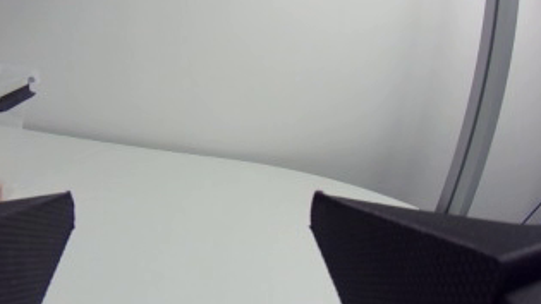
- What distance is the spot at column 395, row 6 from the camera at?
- 79.3 centimeters
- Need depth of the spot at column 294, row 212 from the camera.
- 62.8 centimeters
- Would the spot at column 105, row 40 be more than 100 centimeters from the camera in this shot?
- No
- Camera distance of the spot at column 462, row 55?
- 87.0 centimeters
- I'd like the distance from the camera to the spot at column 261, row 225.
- 56.6 centimeters
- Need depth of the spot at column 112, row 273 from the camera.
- 38.3 centimeters
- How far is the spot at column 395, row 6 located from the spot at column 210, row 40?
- 41.7 centimeters
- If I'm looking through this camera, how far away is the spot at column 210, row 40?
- 74.0 centimeters
